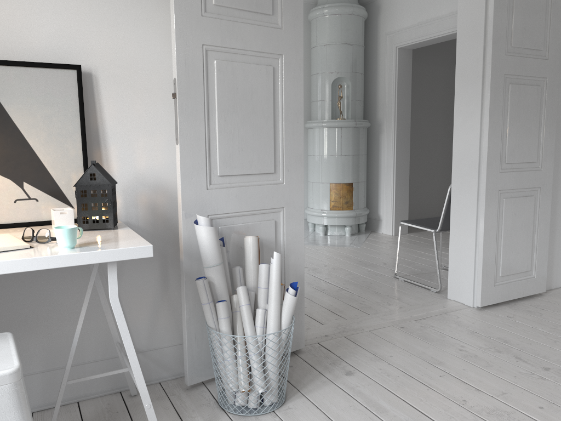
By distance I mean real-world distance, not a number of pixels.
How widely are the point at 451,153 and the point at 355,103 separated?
2.31m

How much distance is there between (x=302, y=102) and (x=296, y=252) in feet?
2.43

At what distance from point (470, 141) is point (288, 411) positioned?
2068 mm

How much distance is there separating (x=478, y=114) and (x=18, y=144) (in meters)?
2.56

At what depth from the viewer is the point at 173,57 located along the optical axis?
1968mm

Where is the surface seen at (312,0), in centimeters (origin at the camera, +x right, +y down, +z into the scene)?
(38, -245, 572)

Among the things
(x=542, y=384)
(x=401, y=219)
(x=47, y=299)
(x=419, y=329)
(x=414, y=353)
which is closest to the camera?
(x=47, y=299)

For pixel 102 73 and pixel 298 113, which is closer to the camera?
pixel 102 73

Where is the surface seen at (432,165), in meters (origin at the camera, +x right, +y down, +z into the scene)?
(2.18, -0.62, 6.97)

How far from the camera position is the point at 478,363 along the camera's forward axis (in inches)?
94.1

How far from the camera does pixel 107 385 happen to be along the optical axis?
2131 mm

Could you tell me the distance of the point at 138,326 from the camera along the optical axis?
217 cm

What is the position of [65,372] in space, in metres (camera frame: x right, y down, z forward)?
(-0.75, 0.57, 1.70)

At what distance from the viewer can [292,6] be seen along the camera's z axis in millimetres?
2272

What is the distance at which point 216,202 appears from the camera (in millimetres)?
2132

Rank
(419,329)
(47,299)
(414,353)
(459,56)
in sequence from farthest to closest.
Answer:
(459,56), (419,329), (414,353), (47,299)

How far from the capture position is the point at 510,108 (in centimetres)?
305

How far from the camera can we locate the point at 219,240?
83.4 inches

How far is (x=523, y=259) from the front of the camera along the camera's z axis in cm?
327

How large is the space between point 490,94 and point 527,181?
675mm

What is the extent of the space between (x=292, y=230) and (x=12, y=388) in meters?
1.44

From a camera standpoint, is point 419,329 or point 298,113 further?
point 419,329
